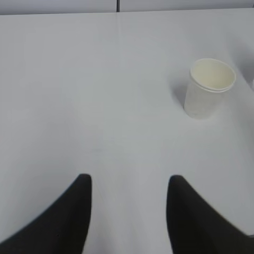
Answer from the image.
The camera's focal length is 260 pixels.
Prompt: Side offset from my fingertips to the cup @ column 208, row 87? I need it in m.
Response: For the cup @ column 208, row 87: 0.119 m to the right.

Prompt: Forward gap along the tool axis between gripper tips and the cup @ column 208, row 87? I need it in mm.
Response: 283 mm ahead.

